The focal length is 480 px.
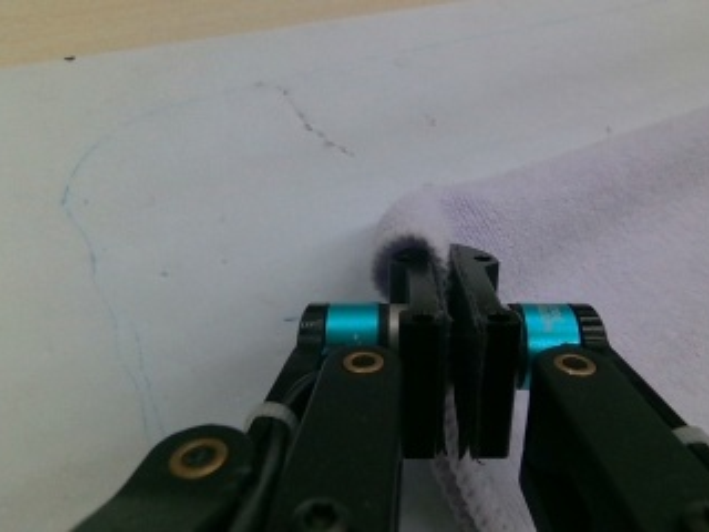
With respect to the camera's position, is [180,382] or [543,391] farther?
[180,382]

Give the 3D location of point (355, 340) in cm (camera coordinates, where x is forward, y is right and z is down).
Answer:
(8.0, 0.0, 1.2)

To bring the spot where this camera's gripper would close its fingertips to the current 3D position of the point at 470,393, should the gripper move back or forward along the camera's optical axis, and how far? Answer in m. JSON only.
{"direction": "back", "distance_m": 0.034}

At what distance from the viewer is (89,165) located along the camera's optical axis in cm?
13.8

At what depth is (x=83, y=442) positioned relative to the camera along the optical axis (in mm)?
99

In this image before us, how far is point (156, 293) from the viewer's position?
119 mm

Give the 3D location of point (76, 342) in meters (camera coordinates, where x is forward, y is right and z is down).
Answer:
(0.110, -0.061, 0.017)

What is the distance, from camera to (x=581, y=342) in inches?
2.97

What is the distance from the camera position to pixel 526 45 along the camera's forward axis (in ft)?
0.657

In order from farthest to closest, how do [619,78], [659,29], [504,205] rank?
[659,29], [619,78], [504,205]

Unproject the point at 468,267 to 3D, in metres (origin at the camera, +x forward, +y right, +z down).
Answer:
(0.091, 0.022, 0.000)

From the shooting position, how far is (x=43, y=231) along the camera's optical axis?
0.409 feet

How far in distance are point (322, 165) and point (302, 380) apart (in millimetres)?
88

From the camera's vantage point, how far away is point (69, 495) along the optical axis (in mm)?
94

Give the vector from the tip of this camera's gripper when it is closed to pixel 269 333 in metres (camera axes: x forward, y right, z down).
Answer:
(0.003, -0.039, 0.009)

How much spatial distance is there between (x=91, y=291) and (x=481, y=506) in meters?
0.097

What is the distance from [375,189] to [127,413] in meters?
0.086

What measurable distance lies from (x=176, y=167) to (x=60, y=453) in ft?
0.256

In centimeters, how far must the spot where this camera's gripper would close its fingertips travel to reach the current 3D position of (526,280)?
2.7

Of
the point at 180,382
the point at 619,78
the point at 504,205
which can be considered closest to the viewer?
the point at 180,382

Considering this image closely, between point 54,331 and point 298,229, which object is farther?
point 298,229

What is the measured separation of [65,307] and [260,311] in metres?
0.043

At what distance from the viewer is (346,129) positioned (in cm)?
15.8

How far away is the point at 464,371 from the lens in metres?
0.080

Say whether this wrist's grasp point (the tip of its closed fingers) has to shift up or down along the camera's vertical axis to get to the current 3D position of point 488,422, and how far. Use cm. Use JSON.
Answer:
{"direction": "down", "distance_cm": 1.8}

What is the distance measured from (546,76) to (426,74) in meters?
0.052

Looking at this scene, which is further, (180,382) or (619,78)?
(619,78)
